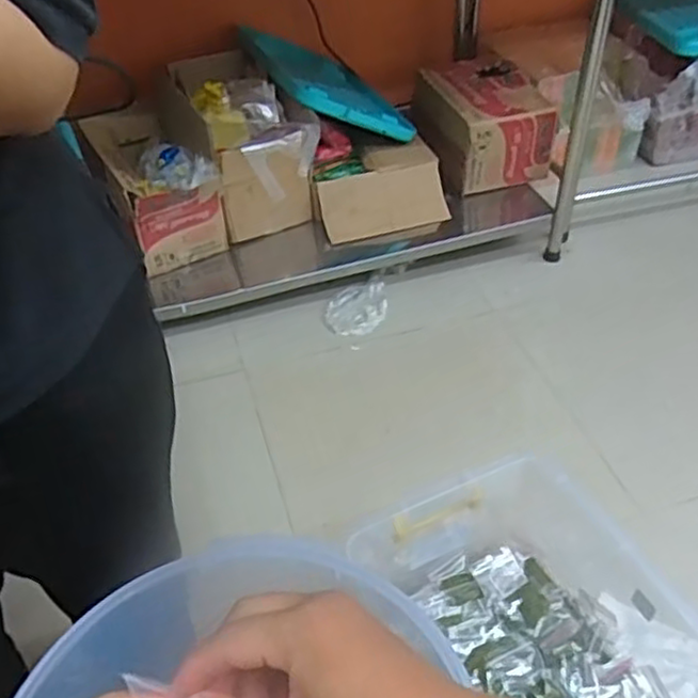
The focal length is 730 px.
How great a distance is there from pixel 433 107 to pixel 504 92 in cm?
19.3

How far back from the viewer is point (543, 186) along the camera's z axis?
2.01 m

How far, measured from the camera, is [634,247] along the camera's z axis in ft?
6.88

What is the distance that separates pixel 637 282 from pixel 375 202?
786 millimetres

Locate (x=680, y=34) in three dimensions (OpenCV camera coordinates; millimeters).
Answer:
(942, -893, 2081)

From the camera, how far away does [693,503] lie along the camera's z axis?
160.7cm

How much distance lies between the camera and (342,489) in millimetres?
1405

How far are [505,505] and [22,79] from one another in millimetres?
976

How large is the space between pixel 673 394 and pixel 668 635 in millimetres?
824

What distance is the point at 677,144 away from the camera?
2.34 metres

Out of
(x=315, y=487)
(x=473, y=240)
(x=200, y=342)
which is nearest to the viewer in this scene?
(x=315, y=487)

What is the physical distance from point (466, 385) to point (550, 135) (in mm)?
738

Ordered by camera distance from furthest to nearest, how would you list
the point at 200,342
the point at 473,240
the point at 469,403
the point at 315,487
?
the point at 473,240
the point at 200,342
the point at 469,403
the point at 315,487

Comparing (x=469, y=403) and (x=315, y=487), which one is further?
(x=469, y=403)

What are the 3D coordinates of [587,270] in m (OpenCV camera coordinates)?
(0.648, -0.213, 1.989)

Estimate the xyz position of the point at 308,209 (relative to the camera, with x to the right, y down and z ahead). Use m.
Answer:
(-0.101, -0.352, 1.849)

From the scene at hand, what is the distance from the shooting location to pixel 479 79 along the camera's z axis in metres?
2.04

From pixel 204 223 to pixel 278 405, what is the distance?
498 millimetres

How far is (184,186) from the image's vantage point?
161.3cm

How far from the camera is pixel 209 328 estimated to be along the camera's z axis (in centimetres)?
175.8

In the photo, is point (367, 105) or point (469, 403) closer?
point (469, 403)

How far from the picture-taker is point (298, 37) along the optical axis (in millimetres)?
2157
